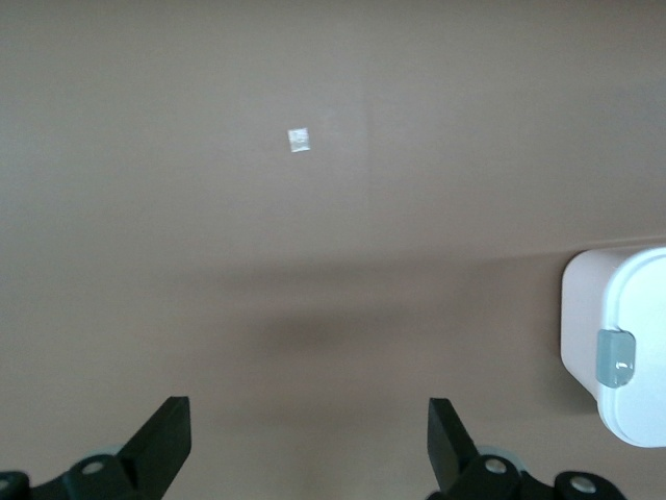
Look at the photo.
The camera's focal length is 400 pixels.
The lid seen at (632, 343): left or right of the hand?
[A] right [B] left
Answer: [A] right
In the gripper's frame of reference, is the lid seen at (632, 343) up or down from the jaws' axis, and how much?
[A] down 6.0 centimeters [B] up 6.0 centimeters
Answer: [A] down 6.0 centimeters
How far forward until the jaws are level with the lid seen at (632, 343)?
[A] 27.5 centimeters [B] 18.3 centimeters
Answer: [A] 27.5 centimeters
